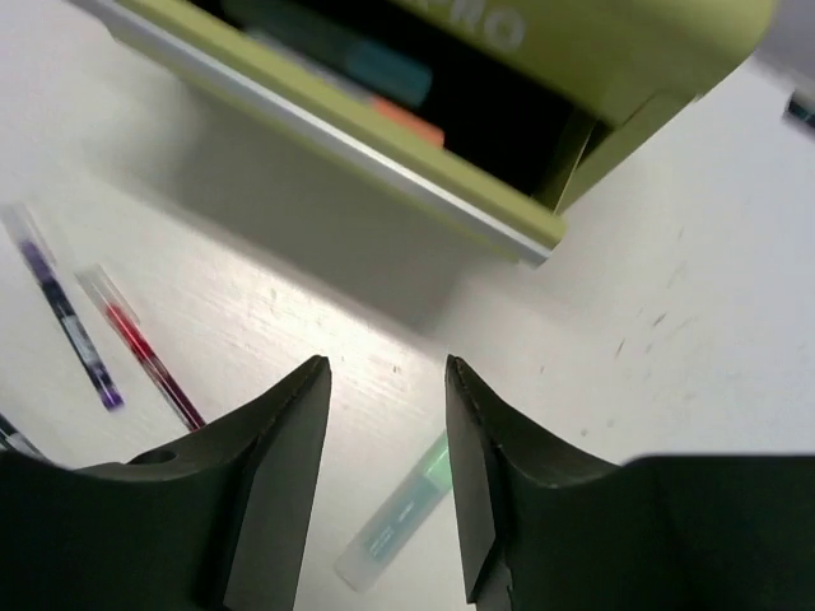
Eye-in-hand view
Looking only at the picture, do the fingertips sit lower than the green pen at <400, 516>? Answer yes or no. No.
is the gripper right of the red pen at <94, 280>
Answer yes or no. Yes.
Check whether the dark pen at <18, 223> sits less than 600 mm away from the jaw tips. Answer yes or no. Yes.
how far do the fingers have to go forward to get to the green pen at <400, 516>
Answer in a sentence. The green pen at <400, 516> lies ahead of the gripper tips, along the gripper axis, by 1.6 cm.
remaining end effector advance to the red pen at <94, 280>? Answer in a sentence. Projected onto the approach axis, the distance from the fingertips to the red pen at <94, 280> comes to 12.4 cm.
